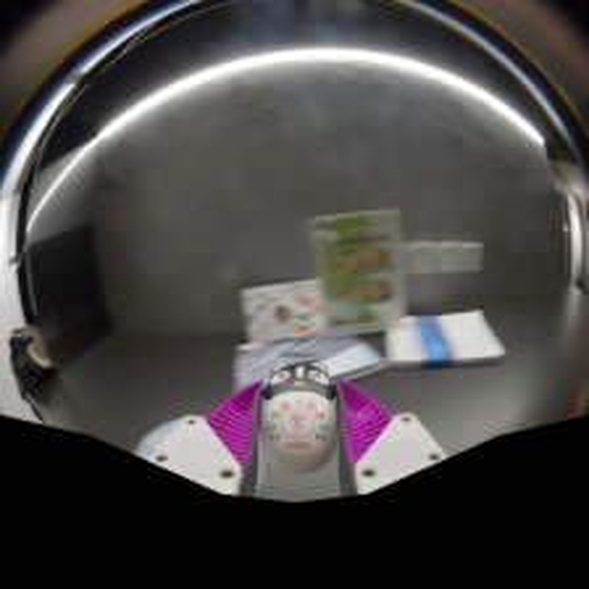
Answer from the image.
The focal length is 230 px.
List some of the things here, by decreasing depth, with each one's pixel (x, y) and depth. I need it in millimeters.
- white patterned card: [285, 311]; 634 mm
- white wall socket: [419, 256]; 593 mm
- striped folded cloth: [343, 356]; 499 mm

